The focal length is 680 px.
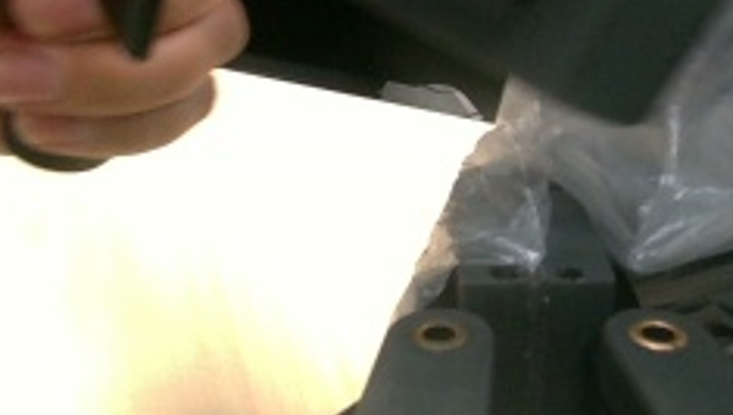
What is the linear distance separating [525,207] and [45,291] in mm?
248

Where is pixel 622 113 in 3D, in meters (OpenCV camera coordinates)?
(0.023, -0.008, 0.058)

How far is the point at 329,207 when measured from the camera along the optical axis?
0.416 metres

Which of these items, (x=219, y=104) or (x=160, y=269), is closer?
(x=160, y=269)

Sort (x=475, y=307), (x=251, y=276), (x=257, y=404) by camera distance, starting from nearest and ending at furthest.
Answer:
(x=475, y=307) < (x=257, y=404) < (x=251, y=276)

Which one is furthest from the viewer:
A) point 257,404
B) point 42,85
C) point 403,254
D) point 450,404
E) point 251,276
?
point 403,254

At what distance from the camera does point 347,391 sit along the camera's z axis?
1.046 ft

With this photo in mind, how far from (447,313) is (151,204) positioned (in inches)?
11.87

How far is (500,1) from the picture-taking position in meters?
0.068

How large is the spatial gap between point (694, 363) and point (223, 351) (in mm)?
263

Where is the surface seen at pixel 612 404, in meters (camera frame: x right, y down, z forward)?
(0.026, 0.021, 0.069)

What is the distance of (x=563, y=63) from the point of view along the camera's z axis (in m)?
0.069

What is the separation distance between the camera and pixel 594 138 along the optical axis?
0.100 m

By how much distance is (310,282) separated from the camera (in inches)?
14.27

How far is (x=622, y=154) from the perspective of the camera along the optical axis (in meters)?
0.098

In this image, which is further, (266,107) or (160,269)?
(266,107)

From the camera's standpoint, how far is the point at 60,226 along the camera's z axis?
31.9cm

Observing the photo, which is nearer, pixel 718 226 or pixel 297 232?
pixel 718 226

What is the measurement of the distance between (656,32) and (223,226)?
0.323 meters

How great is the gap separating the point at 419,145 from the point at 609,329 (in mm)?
454

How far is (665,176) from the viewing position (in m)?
0.093

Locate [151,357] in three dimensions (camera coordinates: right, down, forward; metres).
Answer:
(-0.086, 0.060, 0.290)

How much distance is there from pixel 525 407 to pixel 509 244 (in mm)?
21
